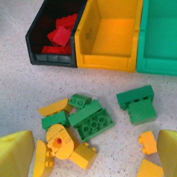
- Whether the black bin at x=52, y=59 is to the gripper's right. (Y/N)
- N.
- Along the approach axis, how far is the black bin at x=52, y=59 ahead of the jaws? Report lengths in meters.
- About 0.284 meters along the axis.
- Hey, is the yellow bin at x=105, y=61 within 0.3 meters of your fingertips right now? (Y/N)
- Y.
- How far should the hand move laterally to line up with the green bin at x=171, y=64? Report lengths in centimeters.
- 13.5 centimeters to the right or so.
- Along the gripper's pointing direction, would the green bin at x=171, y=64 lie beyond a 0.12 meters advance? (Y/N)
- Y.
